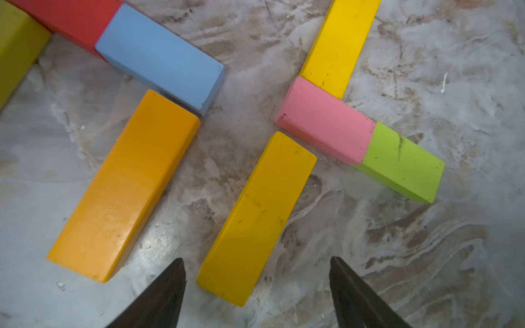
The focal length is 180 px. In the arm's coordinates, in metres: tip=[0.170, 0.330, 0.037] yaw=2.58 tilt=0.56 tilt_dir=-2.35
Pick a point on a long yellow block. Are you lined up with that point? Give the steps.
Long yellow block: at (256, 219)
Spot straight below the gripper: (258, 261)
Error right in the picture ≈ -0.002 m
Error up in the picture ≈ 0.021 m
Picture right, in the arm's axes = (cos(yaw), sin(yaw)) = (cos(2.58), sin(2.58)) = (-0.846, 0.533)
Picture up, in the arm's axes = (-sin(yaw), cos(yaw)) = (-0.533, -0.846)
Move = error right × picture right + error up × picture up = -0.002 × (-0.846, 0.533) + 0.021 × (-0.533, -0.846) = (-0.010, -0.019) m
New position = tip + move = (0.170, 0.330) + (-0.010, -0.019) = (0.160, 0.311) m
Length of the move = √((-0.010)² + (-0.019)²) = 0.021 m
Lined up (within 0.02 m)? 0.021 ≥ 0.02, so no
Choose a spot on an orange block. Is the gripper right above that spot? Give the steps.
Orange block: at (122, 187)
Spot straight below the gripper: (258, 261)
Error right in the picture ≈ -0.070 m
Error up in the picture ≈ 0.038 m
Picture right, in the arm's axes = (cos(yaw), sin(yaw)) = (cos(2.58), sin(2.58)) = (-0.846, 0.533)
Picture up, in the arm's axes = (-sin(yaw), cos(yaw)) = (-0.533, -0.846)
Move = error right × picture right + error up × picture up = -0.070 × (-0.846, 0.533) + 0.038 × (-0.533, -0.846) = (0.039, -0.069) m
New position = tip + move = (0.170, 0.330) + (0.039, -0.069) = (0.209, 0.261) m
Length of the move = √(0.039² + (-0.069)²) = 0.079 m
Lined up (within 0.02 m)? 0.079 ≥ 0.02, so no
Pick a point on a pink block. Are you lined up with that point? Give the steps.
Pink block: at (323, 119)
Spot straight below the gripper: (258, 261)
Error right in the picture ≈ 0.040 m
Error up in the picture ≈ 0.077 m
Picture right, in the arm's axes = (cos(yaw), sin(yaw)) = (cos(2.58), sin(2.58)) = (-0.846, 0.533)
Picture up, in the arm's axes = (-sin(yaw), cos(yaw)) = (-0.533, -0.846)
Move = error right × picture right + error up × picture up = 0.040 × (-0.846, 0.533) + 0.077 × (-0.533, -0.846) = (-0.075, -0.044) m
New position = tip + move = (0.170, 0.330) + (-0.075, -0.044) = (0.095, 0.286) m
Length of the move = √((-0.075)² + (-0.044)²) = 0.087 m
Lined up (within 0.02 m)? 0.087 ≥ 0.02, so no
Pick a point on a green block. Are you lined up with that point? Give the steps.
Green block: at (403, 162)
Spot straight below the gripper: (258, 261)
Error right in the picture ≈ 0.097 m
Error up in the picture ≈ 0.054 m
Picture right, in the arm's axes = (cos(yaw), sin(yaw)) = (cos(2.58), sin(2.58)) = (-0.846, 0.533)
Picture up, in the arm's axes = (-sin(yaw), cos(yaw)) = (-0.533, -0.846)
Move = error right × picture right + error up × picture up = 0.097 × (-0.846, 0.533) + 0.054 × (-0.533, -0.846) = (-0.111, 0.006) m
New position = tip + move = (0.170, 0.330) + (-0.111, 0.006) = (0.059, 0.336) m
Length of the move = √((-0.111)² + 0.006²) = 0.111 m
Lined up (within 0.02 m)? 0.111 ≥ 0.02, so no
